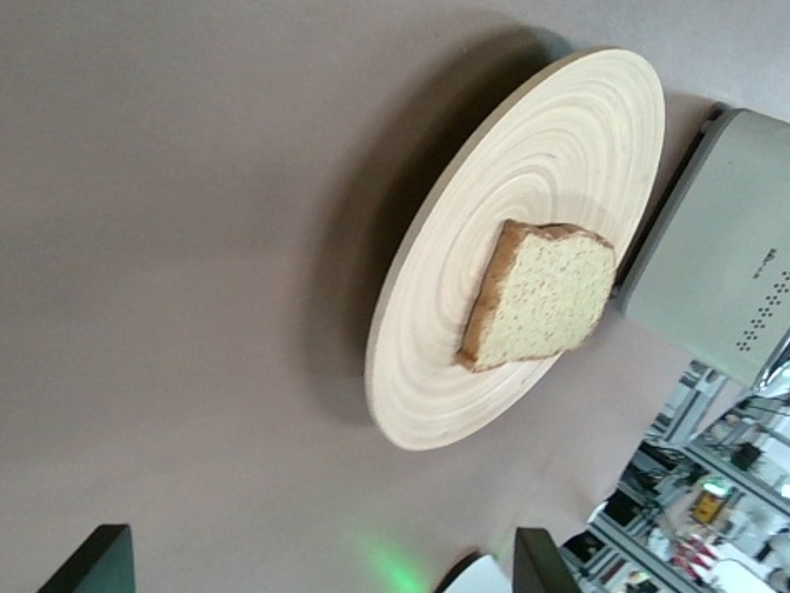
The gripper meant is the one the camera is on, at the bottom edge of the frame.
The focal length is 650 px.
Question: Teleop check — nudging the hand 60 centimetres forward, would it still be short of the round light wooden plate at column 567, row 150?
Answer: no

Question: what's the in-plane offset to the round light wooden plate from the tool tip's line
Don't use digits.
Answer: fifteen centimetres to the right; fifteen centimetres up

